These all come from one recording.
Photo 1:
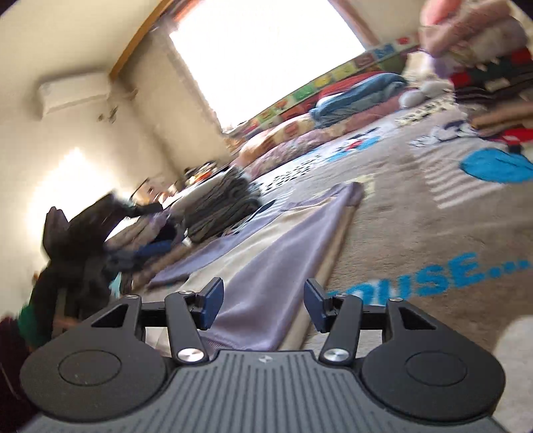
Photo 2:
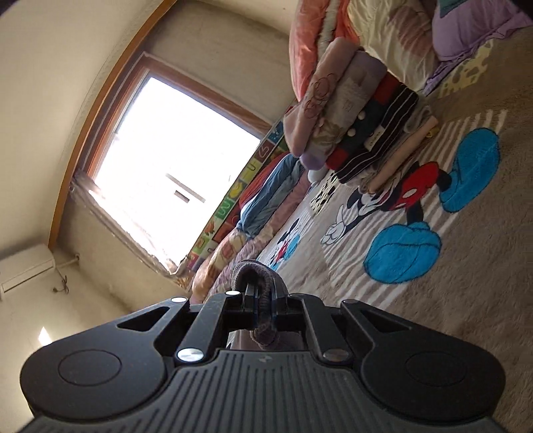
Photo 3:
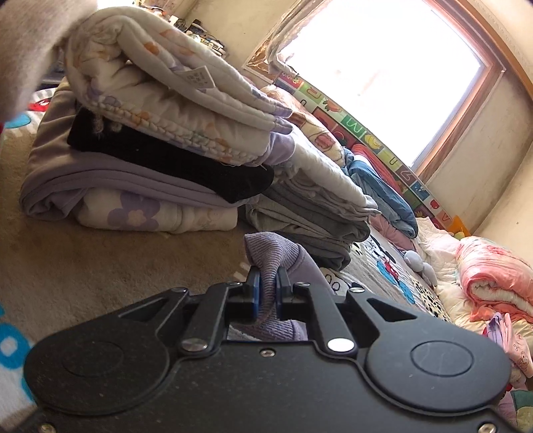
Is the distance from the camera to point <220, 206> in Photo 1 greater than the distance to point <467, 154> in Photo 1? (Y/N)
Y.
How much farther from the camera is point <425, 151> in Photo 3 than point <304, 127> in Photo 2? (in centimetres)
122.6 centimeters.
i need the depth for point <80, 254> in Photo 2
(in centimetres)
219.3 centimeters.
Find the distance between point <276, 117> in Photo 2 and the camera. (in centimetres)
169.9 centimeters.
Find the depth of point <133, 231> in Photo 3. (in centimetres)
21.7 centimeters.
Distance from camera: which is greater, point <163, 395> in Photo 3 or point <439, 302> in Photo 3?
Point <439, 302> in Photo 3.
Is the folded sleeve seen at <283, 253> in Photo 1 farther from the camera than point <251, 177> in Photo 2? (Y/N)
N.
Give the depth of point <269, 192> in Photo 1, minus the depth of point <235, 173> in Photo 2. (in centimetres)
-105.6 centimeters.
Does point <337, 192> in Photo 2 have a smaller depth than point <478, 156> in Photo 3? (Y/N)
Y.
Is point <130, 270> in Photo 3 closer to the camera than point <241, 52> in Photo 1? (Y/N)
Y.
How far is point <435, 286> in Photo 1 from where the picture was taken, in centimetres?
13.5 centimeters.
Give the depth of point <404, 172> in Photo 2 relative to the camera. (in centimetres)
32.7 centimeters.
